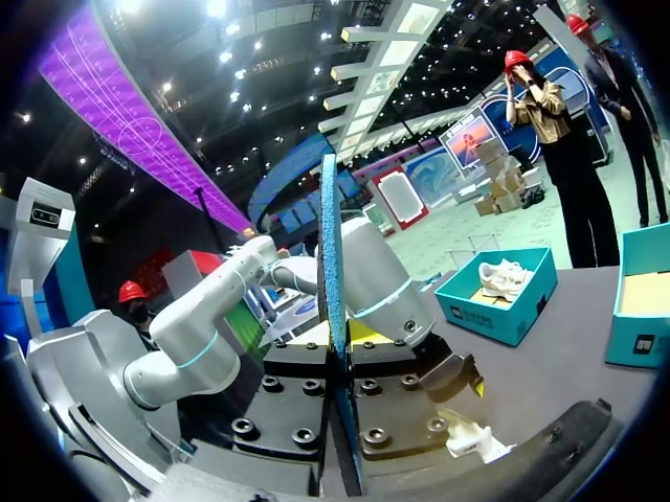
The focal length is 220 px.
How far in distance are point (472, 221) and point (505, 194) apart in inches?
43.95

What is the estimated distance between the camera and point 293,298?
25.073ft

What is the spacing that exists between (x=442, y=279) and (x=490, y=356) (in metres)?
0.720

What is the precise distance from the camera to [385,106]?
25.136ft

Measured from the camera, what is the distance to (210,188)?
22.427 ft

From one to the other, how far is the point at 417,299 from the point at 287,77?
6777mm

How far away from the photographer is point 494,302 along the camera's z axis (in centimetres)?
64.4

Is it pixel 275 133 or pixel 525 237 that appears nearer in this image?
pixel 525 237

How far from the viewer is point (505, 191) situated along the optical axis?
3.351m

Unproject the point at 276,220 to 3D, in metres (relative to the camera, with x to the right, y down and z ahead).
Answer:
(-2.260, -0.728, 7.744)

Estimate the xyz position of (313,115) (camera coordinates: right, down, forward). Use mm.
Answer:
(-924, -4395, 6905)

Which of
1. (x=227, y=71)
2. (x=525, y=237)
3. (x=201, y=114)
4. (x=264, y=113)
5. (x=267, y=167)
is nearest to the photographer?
(x=525, y=237)

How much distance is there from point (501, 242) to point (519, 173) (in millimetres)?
1907

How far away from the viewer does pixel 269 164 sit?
775.3cm

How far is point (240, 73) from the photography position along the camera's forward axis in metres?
4.034

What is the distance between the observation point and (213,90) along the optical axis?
4.047 metres
